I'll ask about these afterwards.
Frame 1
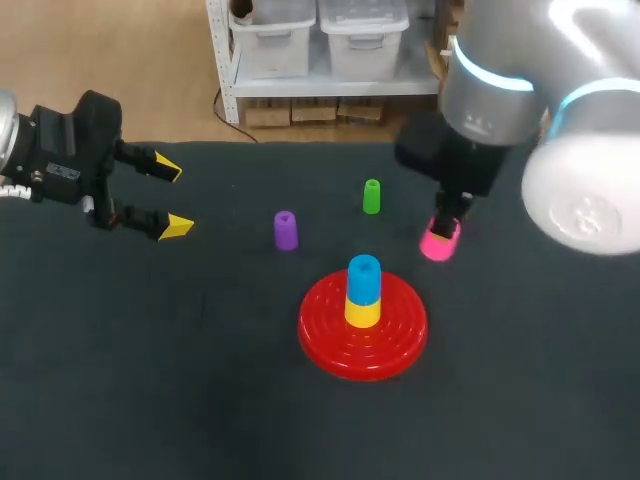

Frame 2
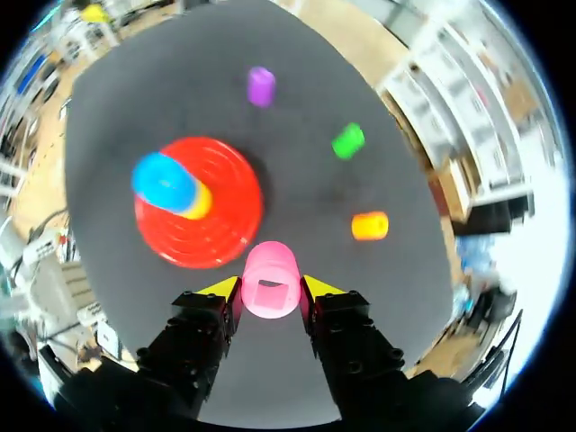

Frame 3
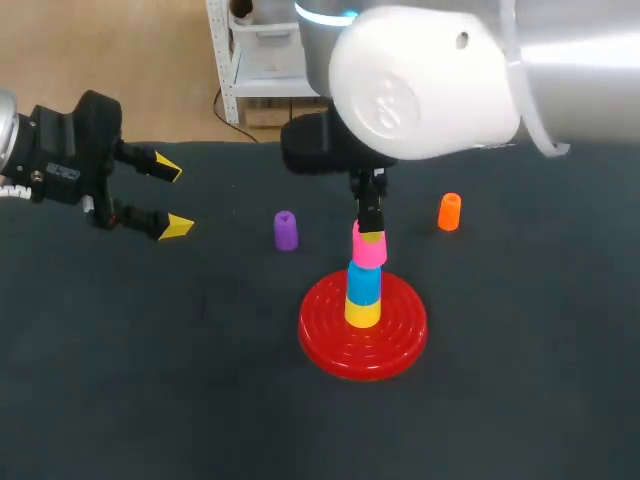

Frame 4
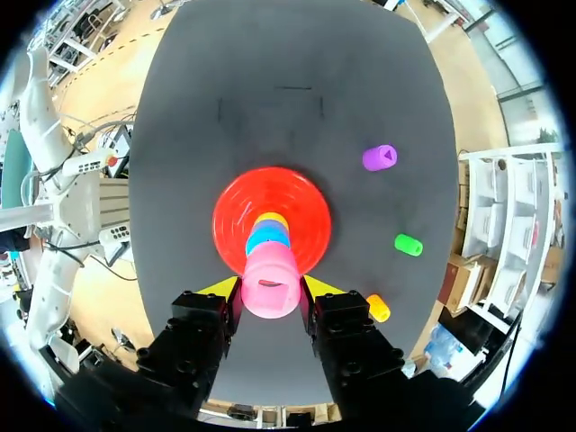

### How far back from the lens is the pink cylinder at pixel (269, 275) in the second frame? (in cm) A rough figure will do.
12

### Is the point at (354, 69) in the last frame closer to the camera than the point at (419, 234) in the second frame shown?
Yes.

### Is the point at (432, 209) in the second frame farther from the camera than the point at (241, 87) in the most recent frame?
Yes.

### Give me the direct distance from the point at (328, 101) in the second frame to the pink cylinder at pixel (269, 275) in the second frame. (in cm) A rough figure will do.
30

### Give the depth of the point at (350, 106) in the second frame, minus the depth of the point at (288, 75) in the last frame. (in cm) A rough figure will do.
4

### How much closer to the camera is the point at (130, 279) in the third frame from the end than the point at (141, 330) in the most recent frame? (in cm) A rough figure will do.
97

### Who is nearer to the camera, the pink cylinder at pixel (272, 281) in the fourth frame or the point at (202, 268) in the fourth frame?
pink cylinder at pixel (272, 281) in the fourth frame

